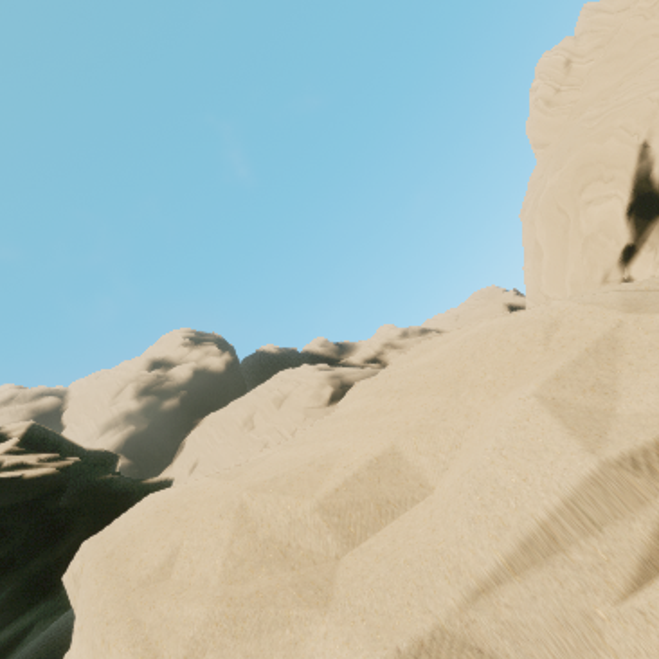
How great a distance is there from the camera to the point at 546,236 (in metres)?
37.4

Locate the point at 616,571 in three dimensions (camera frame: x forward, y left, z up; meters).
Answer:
(1.45, -0.72, -0.59)

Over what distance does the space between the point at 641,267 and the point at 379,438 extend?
33.8m

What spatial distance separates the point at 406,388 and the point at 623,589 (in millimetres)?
1427

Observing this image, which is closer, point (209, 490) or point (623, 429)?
point (623, 429)

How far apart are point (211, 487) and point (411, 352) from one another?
4.62 feet

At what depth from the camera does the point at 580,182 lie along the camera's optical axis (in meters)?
33.2

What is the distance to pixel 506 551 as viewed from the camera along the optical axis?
1.58 meters

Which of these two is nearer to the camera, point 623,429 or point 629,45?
point 623,429

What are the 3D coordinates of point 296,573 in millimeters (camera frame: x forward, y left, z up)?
(2005, 101, -790)

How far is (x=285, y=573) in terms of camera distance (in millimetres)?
2026

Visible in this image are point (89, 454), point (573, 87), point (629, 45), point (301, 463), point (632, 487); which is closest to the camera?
point (632, 487)

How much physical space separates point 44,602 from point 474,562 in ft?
45.2

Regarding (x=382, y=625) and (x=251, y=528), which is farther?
(x=251, y=528)

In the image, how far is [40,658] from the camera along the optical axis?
166 ft

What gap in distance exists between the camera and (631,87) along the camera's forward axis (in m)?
34.0

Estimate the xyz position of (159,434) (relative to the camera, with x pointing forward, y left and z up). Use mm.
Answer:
(79044, 21948, -13342)

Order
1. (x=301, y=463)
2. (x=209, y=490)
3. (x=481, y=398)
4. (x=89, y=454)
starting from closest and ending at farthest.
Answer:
(x=481, y=398)
(x=301, y=463)
(x=209, y=490)
(x=89, y=454)

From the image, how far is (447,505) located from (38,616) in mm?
14021

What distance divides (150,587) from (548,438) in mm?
1539

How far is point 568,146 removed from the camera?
115 feet

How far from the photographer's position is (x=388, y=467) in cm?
217

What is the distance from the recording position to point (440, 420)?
7.35 feet
